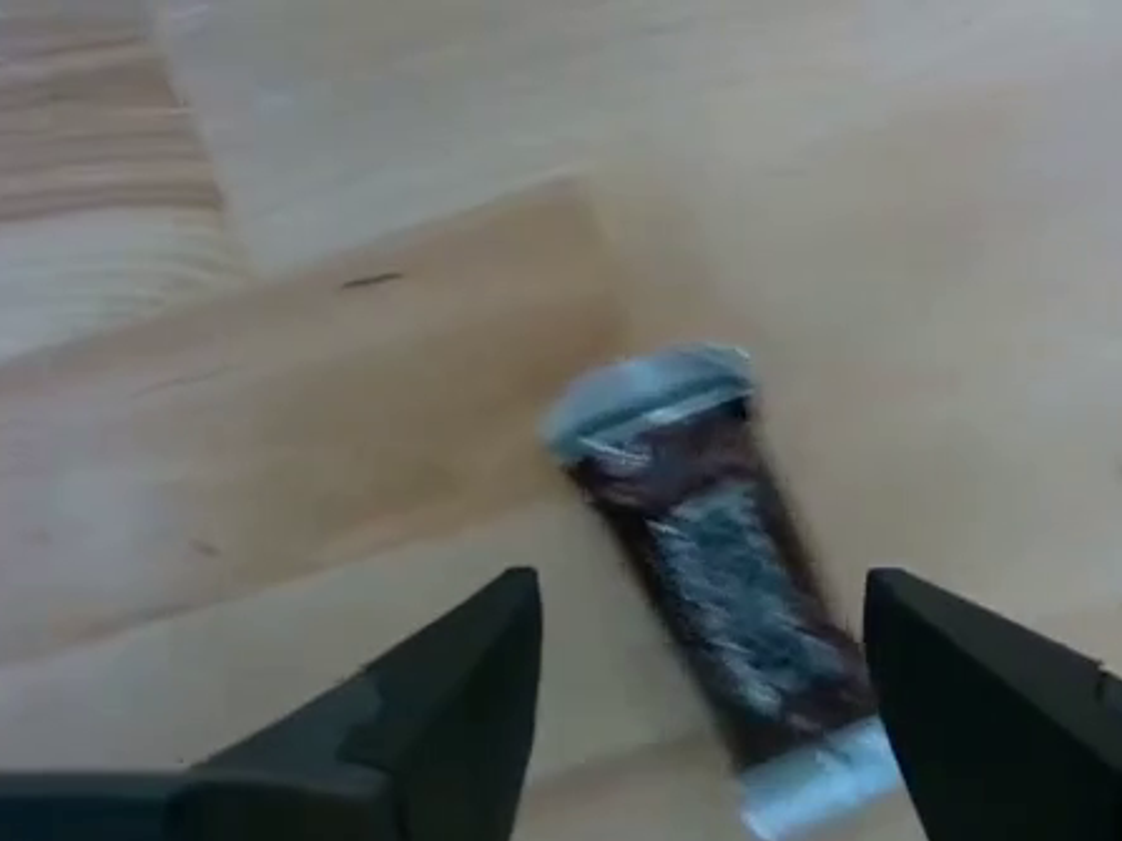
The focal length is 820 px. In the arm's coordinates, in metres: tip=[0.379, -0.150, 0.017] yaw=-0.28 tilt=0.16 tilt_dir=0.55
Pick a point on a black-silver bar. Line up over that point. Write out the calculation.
Black-silver bar: pixel (719, 583)
Going straight down, the gripper lands at: (702, 590)
Error right in the picture ≈ 0.003 m
Error up in the picture ≈ 0.001 m
Picture right, in the arm's axes = (cos(yaw), sin(yaw)) = (cos(-0.28), sin(-0.28)) = (0.961, -0.276)
Picture up, in the arm's axes = (-sin(yaw), cos(yaw)) = (0.276, 0.961)
Move = error right * picture right + error up * picture up = 0.003 * (0.961, -0.276) + 0.001 * (0.276, 0.961) = (0.003, 0.000) m
Goal = tip + move = (0.379, -0.150) + (0.003, 0.000) = (0.382, -0.150) m
Distance to move = sqrt(0.003^2 + 0.000^2) = 0.003 m
Lined up to begin with (within 0.02 m)? 0.003 < 0.02, so yes
